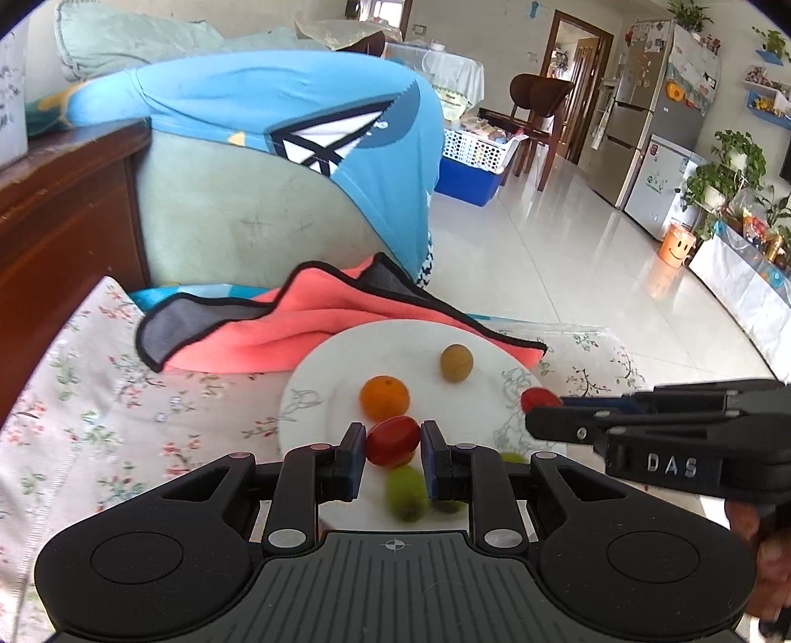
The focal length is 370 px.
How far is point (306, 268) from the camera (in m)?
0.308
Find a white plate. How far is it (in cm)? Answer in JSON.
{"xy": [317, 376], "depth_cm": 26.3}
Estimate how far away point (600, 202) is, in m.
2.574
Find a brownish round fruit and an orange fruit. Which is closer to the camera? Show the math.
Brownish round fruit: pixel (456, 362), depth: about 28.3 cm
Orange fruit: pixel (384, 396), depth: about 24.2 cm
Comparison: 24.2 < 28.3
Closer to the camera: orange fruit
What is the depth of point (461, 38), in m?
3.228
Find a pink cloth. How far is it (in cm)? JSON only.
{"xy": [297, 332], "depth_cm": 28.6}
